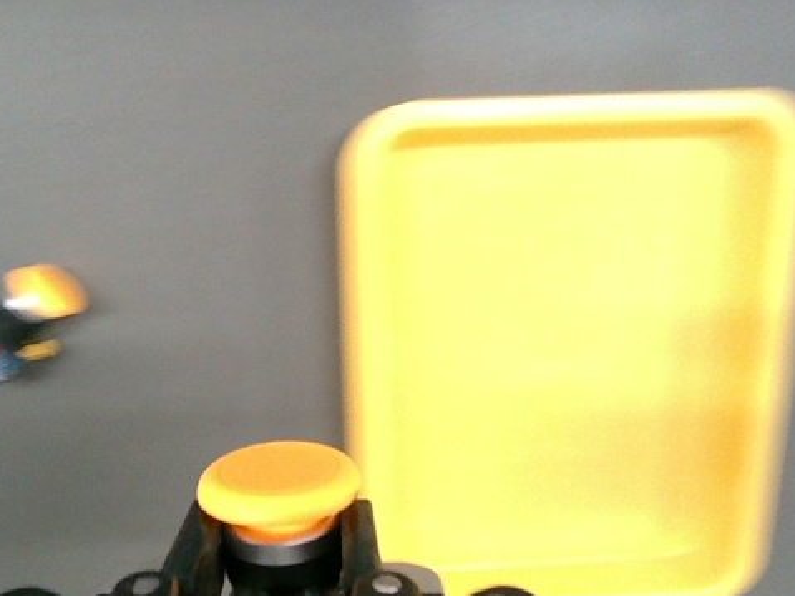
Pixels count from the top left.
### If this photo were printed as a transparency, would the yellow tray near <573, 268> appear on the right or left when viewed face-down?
left

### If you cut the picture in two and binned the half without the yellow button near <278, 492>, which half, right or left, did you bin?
right

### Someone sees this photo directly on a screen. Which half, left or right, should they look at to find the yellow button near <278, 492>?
left

